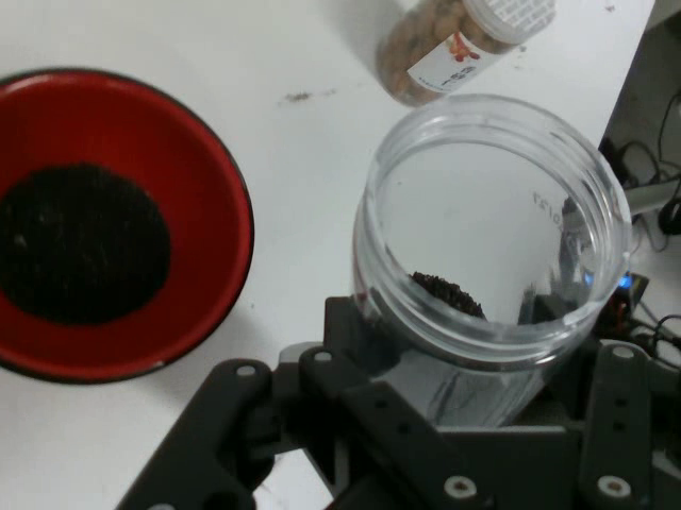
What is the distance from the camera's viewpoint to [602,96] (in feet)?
1.92

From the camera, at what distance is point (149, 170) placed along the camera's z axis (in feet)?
1.21

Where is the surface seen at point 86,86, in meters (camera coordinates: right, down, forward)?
(-0.127, -0.084, 0.323)

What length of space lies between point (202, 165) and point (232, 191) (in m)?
0.02

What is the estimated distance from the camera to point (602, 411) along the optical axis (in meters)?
0.12

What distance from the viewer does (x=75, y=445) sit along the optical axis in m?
0.35

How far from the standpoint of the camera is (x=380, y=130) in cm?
47.1

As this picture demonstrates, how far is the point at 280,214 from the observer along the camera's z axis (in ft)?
1.39

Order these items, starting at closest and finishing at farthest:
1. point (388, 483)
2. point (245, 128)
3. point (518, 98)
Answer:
point (388, 483)
point (245, 128)
point (518, 98)

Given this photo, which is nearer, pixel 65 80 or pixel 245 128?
pixel 65 80

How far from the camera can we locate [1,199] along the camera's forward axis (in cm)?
34.0

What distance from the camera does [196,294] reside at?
13.70 inches

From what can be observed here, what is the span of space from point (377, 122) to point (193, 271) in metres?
0.19

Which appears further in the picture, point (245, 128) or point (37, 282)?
point (245, 128)

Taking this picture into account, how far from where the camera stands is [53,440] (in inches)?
13.51

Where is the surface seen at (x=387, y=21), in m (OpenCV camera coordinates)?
(0.035, -0.177, 0.492)

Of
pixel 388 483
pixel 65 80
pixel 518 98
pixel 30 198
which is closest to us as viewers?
pixel 388 483

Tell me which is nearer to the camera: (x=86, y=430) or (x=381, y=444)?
(x=381, y=444)

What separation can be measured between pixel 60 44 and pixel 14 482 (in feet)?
0.81

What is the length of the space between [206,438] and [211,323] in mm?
212

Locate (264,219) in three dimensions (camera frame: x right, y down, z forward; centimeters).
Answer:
(-5.0, -2.3, 41.8)

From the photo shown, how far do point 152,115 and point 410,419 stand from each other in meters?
0.28

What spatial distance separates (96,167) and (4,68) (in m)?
0.07
